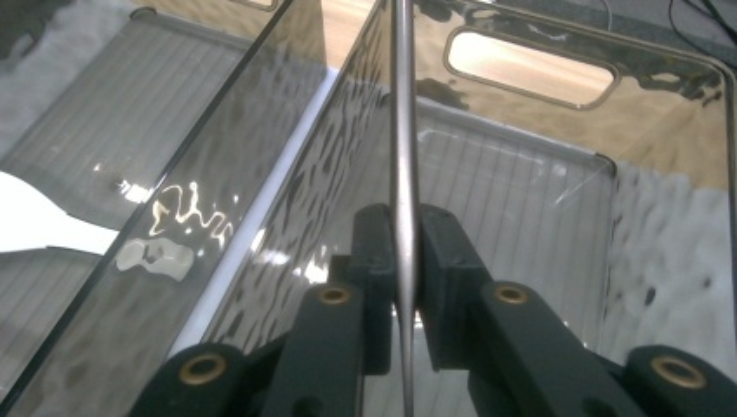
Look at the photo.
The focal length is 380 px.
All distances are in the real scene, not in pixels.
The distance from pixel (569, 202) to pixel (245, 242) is 18 centimetres.
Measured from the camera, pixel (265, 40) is 16 centimetres away.
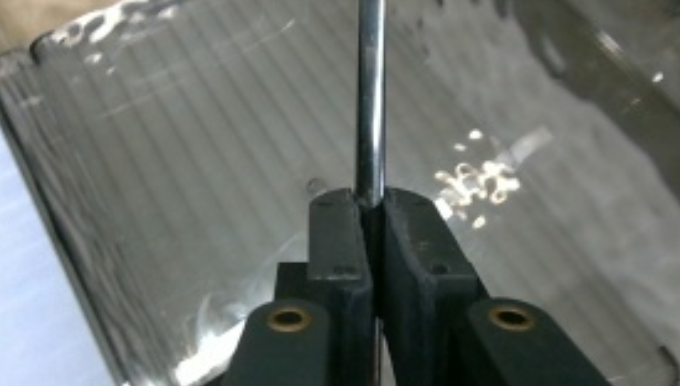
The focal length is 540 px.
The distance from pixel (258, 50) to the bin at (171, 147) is 6 centimetres.
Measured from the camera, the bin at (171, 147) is 21 centimetres away.
